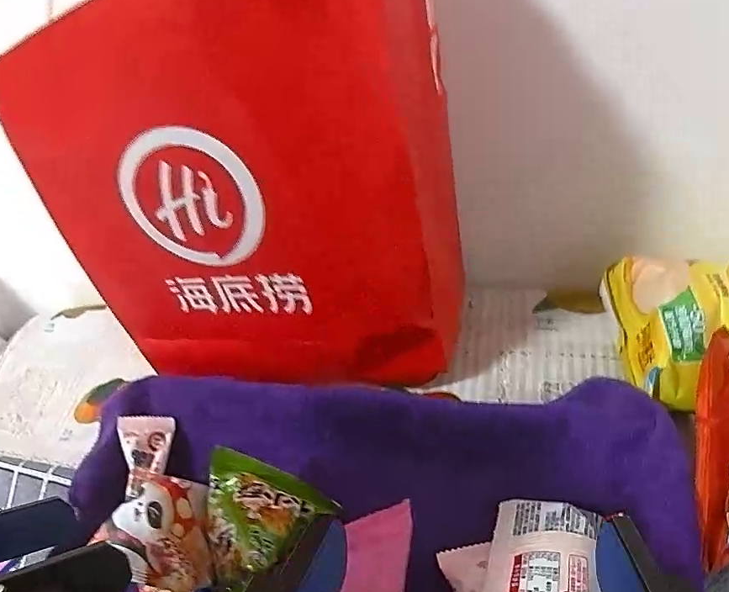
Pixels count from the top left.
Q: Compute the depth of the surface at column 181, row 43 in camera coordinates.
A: 19.1 centimetres
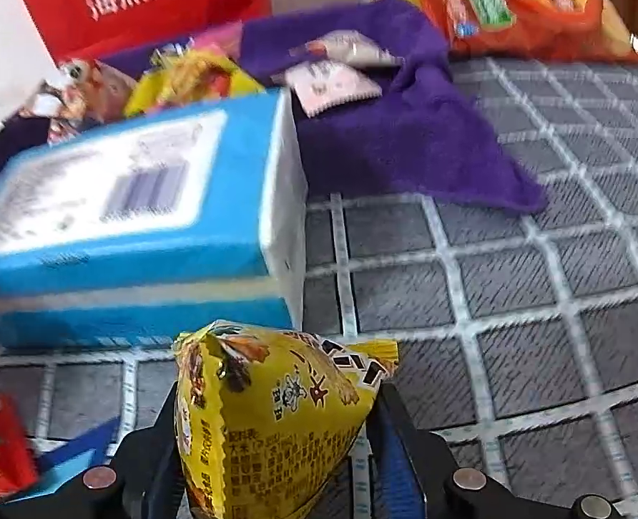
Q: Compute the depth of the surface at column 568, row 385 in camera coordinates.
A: 13.0 centimetres
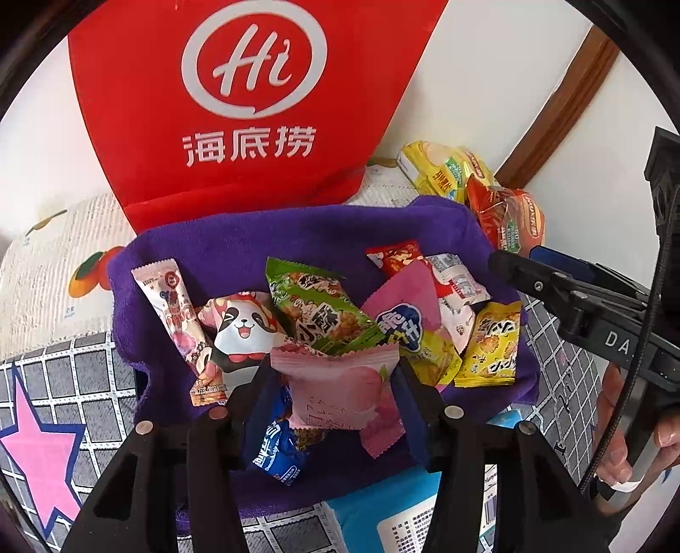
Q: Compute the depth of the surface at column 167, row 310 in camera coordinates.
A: 15.0 centimetres
